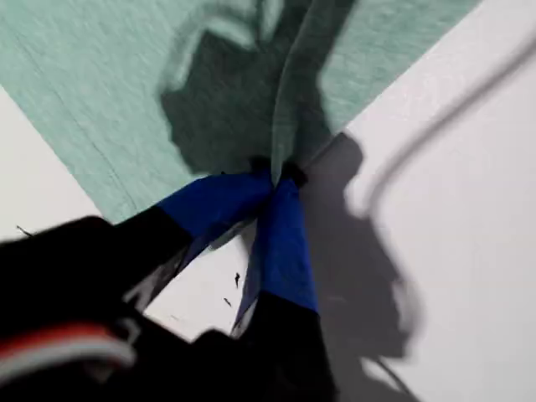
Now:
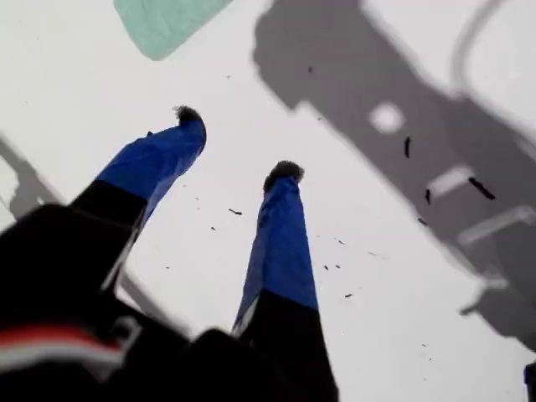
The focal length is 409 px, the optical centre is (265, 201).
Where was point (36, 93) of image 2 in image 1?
out of view
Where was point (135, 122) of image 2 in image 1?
out of view
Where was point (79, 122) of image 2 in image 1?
out of view
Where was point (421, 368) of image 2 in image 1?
out of view
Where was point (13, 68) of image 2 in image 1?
out of view
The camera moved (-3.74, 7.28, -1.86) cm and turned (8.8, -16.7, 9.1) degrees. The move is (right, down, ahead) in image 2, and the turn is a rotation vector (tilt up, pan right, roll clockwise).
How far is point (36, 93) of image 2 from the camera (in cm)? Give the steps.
In image 1: out of view, so can't triangulate
Depth ~ 34.7 cm
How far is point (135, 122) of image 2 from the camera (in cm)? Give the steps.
In image 1: out of view, so can't triangulate
Depth ~ 30.6 cm
